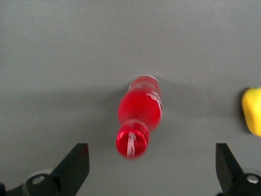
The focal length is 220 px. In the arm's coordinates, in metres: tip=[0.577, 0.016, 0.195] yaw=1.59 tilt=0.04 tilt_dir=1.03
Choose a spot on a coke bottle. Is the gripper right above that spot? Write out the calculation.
Coke bottle: at (139, 114)
Spot straight below the gripper: (152, 115)
Error right in the picture ≈ -0.012 m
Error up in the picture ≈ 0.003 m
Picture right, in the arm's axes = (cos(yaw), sin(yaw)) = (cos(1.59), sin(1.59)) = (-0.019, 1.000)
Picture up, in the arm's axes = (-sin(yaw), cos(yaw)) = (-1.000, -0.019)
Move = error right * picture right + error up * picture up = -0.012 * (-0.019, 1.000) + 0.003 * (-1.000, -0.019) = (-0.003, -0.012) m
Goal = tip + move = (0.577, 0.016) + (-0.003, -0.012) = (0.574, 0.004) m
Length of the move = sqrt((-0.003)^2 + (-0.012)^2) = 0.012 m
Lined up (within 0.02 m)? 0.012 < 0.02, so yes
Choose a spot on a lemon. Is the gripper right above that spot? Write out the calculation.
Lemon: at (260, 112)
Spot straight below the gripper: (152, 115)
Error right in the picture ≈ 0.163 m
Error up in the picture ≈ -0.036 m
Picture right, in the arm's axes = (cos(yaw), sin(yaw)) = (cos(1.59), sin(1.59)) = (-0.019, 1.000)
Picture up, in the arm's axes = (-sin(yaw), cos(yaw)) = (-1.000, -0.019)
Move = error right * picture right + error up * picture up = 0.163 * (-0.019, 1.000) + (-0.036) * (-1.000, -0.019) = (0.033, 0.164) m
Goal = tip + move = (0.577, 0.016) + (0.033, 0.164) = (0.610, 0.180) m
Length of the move = sqrt(0.033^2 + 0.164^2) = 0.167 m
Lined up (within 0.02 m)? 0.167 >= 0.02, so no
